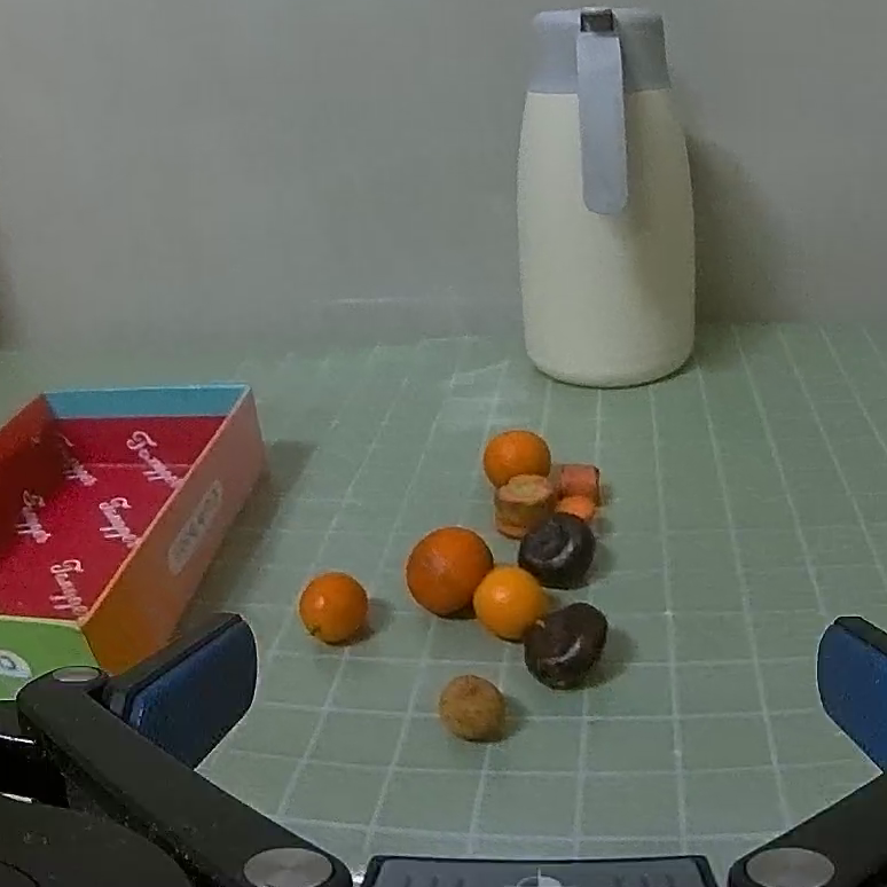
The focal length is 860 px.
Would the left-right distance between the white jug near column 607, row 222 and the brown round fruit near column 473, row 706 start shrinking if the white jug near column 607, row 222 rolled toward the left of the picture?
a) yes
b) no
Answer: a) yes
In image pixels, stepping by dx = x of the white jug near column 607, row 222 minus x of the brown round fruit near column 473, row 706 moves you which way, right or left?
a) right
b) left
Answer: a) right
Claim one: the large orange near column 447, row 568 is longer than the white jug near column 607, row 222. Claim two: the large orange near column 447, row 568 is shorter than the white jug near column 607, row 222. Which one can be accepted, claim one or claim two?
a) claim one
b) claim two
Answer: b) claim two
